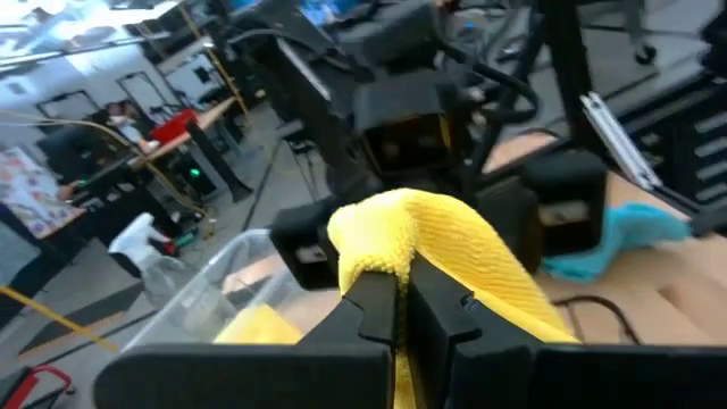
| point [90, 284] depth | 174.0 inches |
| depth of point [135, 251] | 21.1 inches |
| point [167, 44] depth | 187.2 inches |
